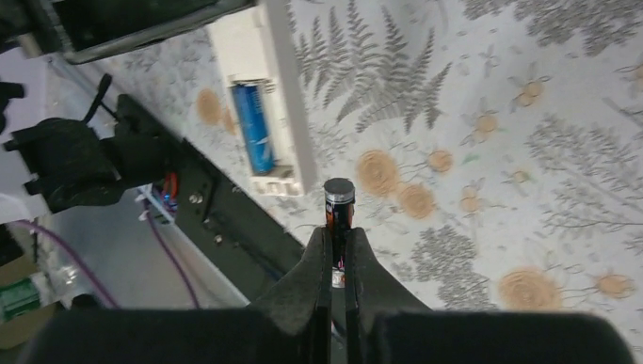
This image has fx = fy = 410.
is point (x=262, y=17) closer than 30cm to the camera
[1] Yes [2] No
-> 1
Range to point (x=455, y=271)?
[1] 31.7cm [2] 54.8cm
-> 1
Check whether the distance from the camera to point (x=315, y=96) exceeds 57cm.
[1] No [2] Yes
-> 1
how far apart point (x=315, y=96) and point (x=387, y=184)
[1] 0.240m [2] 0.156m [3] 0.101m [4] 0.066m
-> 3
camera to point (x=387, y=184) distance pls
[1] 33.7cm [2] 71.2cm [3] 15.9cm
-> 1
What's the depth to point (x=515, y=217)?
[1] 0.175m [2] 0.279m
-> 2
